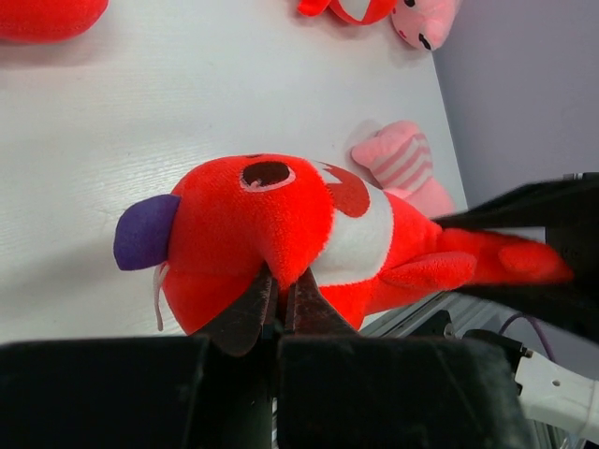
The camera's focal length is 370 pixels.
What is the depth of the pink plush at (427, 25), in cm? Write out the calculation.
True size ≈ 8.4 cm
Edges: (393, 25), (452, 25)
Apparent size = 452 - 393 = 59 px
Distance from the camera = focal length × true size / apparent size = 370 × 8.4 / 59 = 52.7 cm
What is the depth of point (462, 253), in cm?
17.5
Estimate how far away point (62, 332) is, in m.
0.285
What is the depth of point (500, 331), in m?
0.689
